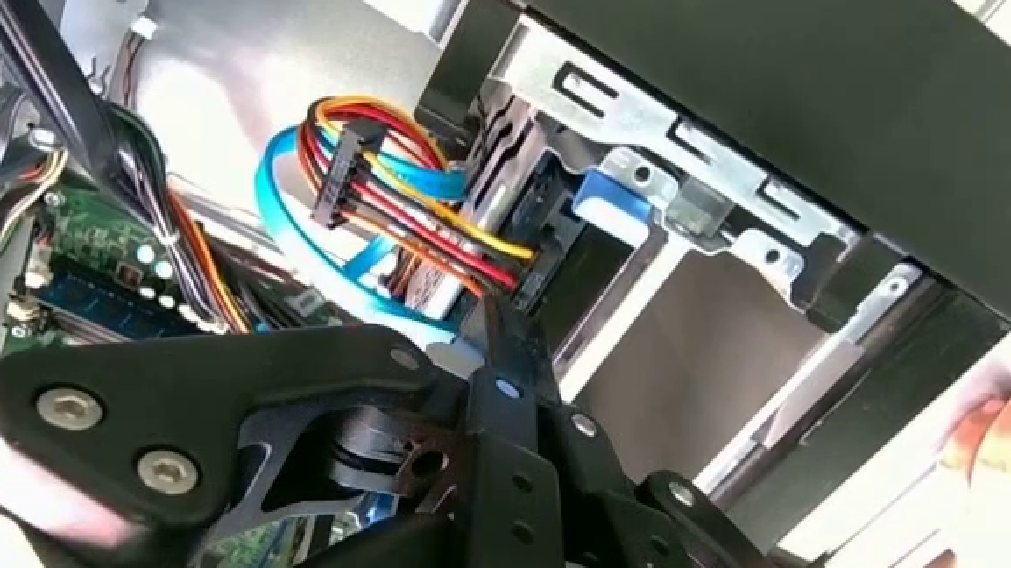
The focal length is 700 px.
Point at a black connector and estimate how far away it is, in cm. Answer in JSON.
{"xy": [361, 135], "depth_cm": 15.0}
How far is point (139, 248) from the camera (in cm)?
30.3
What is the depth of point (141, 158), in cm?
23.1
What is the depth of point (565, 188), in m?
0.155
